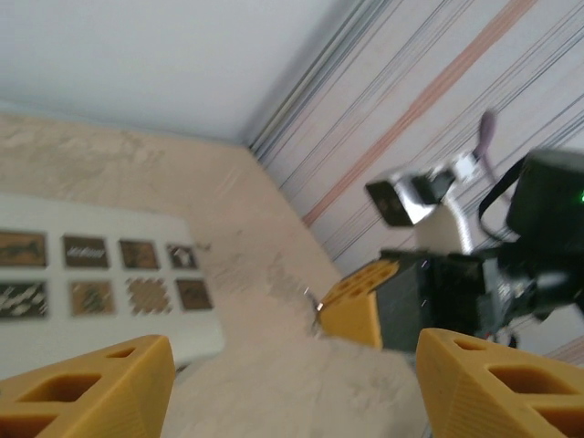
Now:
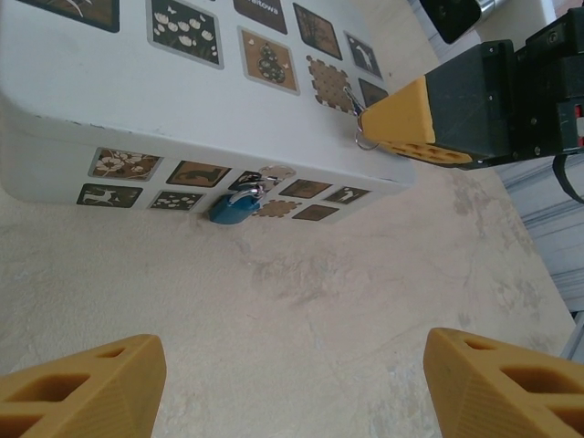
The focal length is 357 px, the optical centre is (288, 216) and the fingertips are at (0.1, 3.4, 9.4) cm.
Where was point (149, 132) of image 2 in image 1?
out of view
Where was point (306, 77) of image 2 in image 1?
[124, 297]
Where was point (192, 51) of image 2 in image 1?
[23, 317]
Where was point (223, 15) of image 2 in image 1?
[54, 276]
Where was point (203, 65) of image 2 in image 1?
[31, 324]
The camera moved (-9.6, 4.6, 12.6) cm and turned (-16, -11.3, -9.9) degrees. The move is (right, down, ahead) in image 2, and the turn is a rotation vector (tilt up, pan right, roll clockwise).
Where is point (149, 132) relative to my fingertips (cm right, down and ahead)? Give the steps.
In image 1: out of view, so can't triangulate
Depth ~ 14.5 cm
Right of the camera = (x - centre x) * depth / focal length = (149 - 288) * 14.5 / 357 = -5.6 cm
Down from the camera = (y - centre y) * depth / focal length = (132 - 216) * 14.5 / 357 = -3.4 cm
From the fingertips = (right, down, depth) - fingertips = (-5.6, -3.4, 14.5) - (0.1, 3.4, 9.4) = (-5.7, -6.8, 5.1) cm
If I closed now, would that point be between the fingertips? no
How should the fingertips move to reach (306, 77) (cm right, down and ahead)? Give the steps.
In image 1: (124, 297)
Lens distortion: small
Without the rotation = (124, 297) rotated by (16, 11.3, 9.9) degrees = (203, 173)
Shift in x = 203 - 306 = -103 px
Pixels from centre = 203 - 288 = -85 px
Depth = (focal length * move right - pixels from centre * move ahead) / shift = (357 * (-9.6) - (-85) * 12.6) / (-103) = (-3427.2 - (-1071)) / (-103) = -2356.2 / (-103) = 22.9 cm
Right of the camera = (x - centre x) * depth / focal length = (306 - 288) * 22.9 / 357 = 1.2 cm
Down from the camera = (y - centre y) * depth / focal length = (77 - 216) * 22.9 / 357 = -8.9 cm
From the fingertips = (right, down, depth) - fingertips = (1.2, -8.9, 22.9) - (0.1, 3.4, 9.4) = (1.1, -12.3, 13.5) cm
If I closed now, would that point be between the fingertips? no
